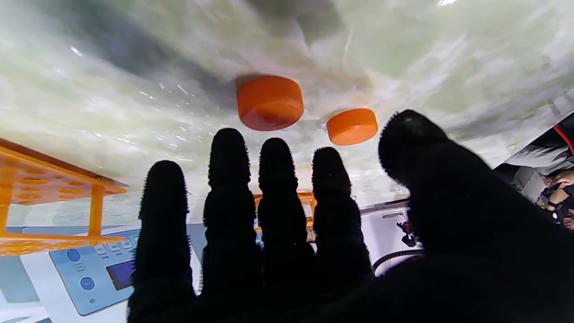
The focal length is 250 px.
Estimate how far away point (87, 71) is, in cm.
9.5
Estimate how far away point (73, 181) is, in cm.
18.9
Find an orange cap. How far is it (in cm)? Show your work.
Location: (270, 98)
Opposite edges: (238, 107), (302, 99)
Span in the image = sqrt((302 - 238)**2 + (107 - 99)**2) = 64 px
Actual span ~ 3.2 cm
Distance from the camera = focal length * actual span / span in the image = 250 * 3.2 / 64 = 12.5 cm
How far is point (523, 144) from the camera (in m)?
0.320
